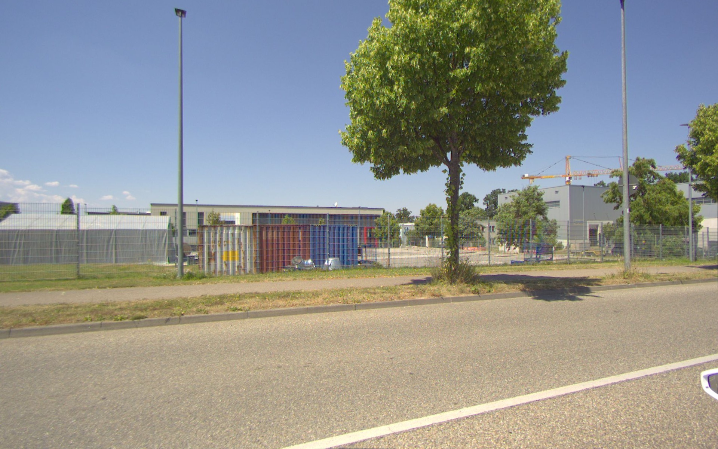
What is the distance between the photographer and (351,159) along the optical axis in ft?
27.0

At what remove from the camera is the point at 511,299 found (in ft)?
25.0

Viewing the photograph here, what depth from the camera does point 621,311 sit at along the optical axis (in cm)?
668

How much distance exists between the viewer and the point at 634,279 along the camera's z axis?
10.0 metres

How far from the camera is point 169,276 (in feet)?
34.3

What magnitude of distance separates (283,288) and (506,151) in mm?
6686

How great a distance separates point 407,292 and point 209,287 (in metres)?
4.57

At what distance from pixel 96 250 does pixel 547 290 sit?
34.8 metres

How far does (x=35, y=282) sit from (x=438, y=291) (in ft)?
32.6

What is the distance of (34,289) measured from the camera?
836 centimetres

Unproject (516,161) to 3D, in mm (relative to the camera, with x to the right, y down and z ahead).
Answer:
(4376, -1767, 10382)

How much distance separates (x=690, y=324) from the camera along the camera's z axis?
591 centimetres

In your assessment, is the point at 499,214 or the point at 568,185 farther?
the point at 568,185

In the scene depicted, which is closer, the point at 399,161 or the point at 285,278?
the point at 399,161

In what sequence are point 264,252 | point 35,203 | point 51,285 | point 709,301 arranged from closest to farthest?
1. point 709,301
2. point 51,285
3. point 35,203
4. point 264,252

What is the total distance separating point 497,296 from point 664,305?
3154 millimetres

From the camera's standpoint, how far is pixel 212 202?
70.2 metres

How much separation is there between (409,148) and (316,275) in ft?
15.6

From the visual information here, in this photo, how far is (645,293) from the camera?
8495 millimetres

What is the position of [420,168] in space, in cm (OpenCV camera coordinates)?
(145, -139, 903)

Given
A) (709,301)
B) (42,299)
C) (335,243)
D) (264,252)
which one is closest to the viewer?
(42,299)

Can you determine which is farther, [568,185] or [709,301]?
[568,185]

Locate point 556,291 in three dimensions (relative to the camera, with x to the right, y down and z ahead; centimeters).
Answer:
(458, 144, 865)
